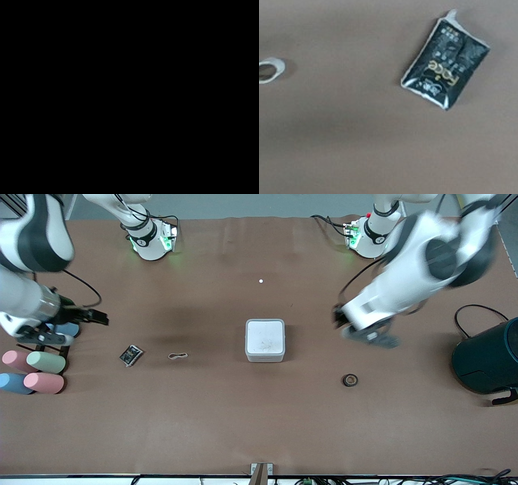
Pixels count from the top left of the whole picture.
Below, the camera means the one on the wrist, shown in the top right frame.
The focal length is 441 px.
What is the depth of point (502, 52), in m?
0.427
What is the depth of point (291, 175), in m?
0.475
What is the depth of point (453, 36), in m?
0.403
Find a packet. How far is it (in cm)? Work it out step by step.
Position in the image: (445, 63)
Endpoints: (424, 98), (466, 30)
Size in pixels = √((466 - 424)² + (98 - 30)²) = 80 px
Physical size ≈ 7.4 cm
Distance = focal length × physical size / size in pixels = 441 × 7.4 / 80 = 40.8 cm
